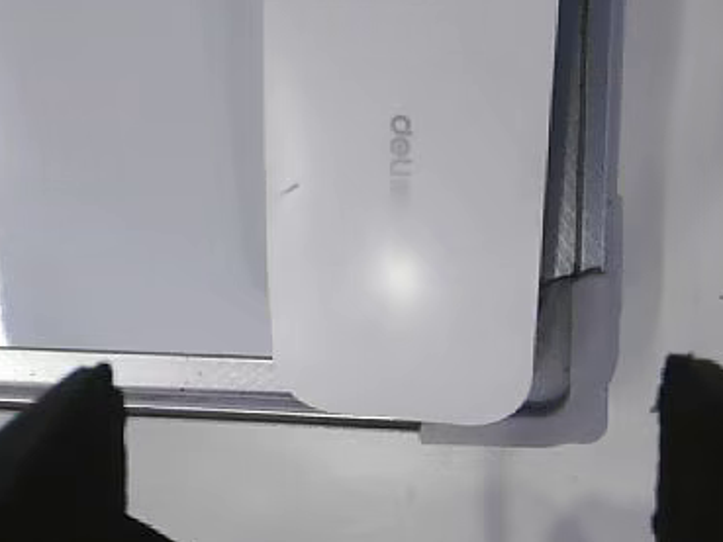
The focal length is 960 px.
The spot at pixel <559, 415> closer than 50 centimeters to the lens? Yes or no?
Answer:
Yes
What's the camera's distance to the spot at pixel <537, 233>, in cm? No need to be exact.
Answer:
Approximately 21 centimeters.
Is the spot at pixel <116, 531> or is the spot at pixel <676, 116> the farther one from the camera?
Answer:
It would be the spot at pixel <676, 116>.
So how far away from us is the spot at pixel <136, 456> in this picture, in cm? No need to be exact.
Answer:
Somewhere near 30 centimeters.
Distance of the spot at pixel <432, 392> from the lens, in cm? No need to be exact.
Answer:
Around 23 centimeters.
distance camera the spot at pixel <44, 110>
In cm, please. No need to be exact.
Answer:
Estimated at 26 centimeters.
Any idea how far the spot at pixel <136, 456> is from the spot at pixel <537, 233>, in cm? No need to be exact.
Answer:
Looks like 15 centimeters.
